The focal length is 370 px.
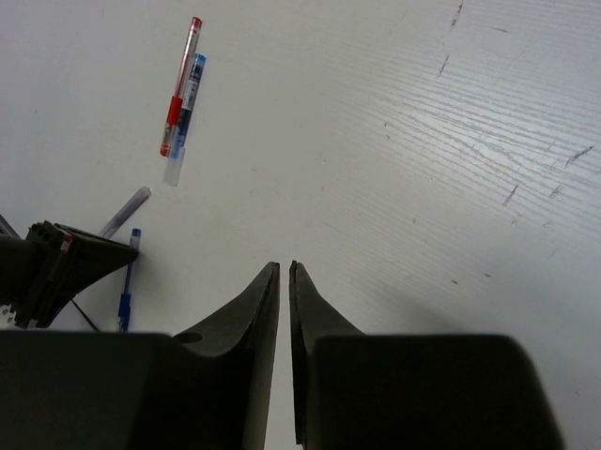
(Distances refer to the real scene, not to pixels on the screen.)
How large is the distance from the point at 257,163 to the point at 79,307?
0.37m

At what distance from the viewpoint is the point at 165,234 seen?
42.1 cm

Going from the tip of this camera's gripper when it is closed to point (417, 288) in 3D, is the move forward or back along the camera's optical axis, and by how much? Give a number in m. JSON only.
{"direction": "forward", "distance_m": 0.125}

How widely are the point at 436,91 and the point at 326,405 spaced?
278mm

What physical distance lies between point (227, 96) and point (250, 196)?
4.19 inches

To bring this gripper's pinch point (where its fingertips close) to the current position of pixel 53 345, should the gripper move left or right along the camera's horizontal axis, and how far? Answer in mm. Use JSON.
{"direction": "left", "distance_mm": 17}

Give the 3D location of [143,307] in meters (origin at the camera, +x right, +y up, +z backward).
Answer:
(-0.191, -0.093, -0.444)

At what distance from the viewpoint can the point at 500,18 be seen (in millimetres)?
243

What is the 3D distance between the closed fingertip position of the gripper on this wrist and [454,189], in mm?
166

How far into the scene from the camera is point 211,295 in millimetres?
385

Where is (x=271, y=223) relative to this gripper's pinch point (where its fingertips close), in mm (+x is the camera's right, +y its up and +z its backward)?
(-21, 23, -193)

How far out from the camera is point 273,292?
0.11 meters

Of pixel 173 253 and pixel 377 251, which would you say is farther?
pixel 173 253

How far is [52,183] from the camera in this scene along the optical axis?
0.56 m

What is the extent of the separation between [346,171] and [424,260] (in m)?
0.09

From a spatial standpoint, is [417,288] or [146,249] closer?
[417,288]

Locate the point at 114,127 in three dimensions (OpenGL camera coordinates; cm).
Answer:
(-24.1, 13.3, -47.1)

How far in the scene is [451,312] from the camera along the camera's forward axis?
26.2 cm

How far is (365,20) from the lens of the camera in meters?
0.29

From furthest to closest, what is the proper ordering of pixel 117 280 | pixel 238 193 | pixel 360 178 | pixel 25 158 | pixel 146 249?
pixel 25 158
pixel 117 280
pixel 146 249
pixel 238 193
pixel 360 178

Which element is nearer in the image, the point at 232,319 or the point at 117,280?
the point at 232,319

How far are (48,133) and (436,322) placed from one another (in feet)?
2.00

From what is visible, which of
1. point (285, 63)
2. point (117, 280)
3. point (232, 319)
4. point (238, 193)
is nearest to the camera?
point (232, 319)

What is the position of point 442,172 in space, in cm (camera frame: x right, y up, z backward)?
(10.2, 4.1, -26.3)

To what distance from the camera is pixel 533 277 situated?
23.5 centimetres

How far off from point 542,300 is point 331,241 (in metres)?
0.15

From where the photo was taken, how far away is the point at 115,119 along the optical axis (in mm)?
470
